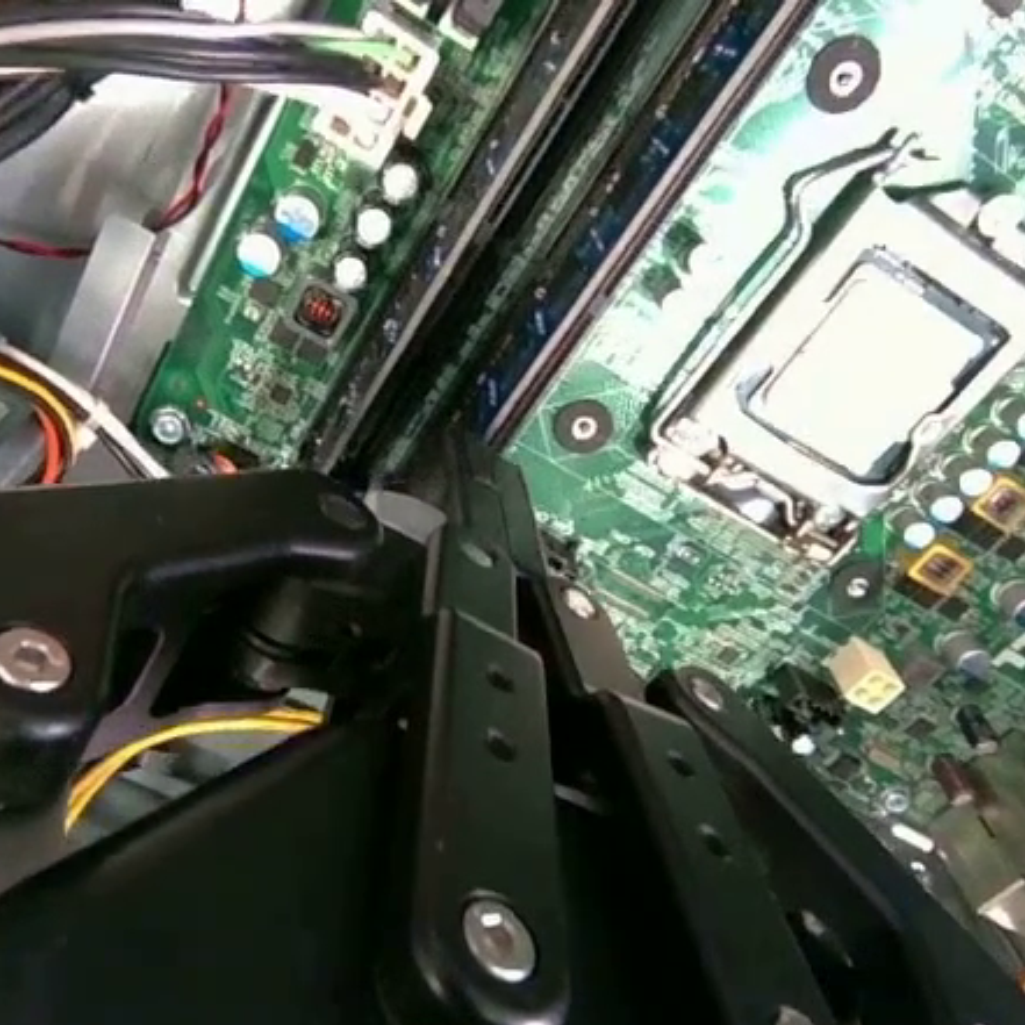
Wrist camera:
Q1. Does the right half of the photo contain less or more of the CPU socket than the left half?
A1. more

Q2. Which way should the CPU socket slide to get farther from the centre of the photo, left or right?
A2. right

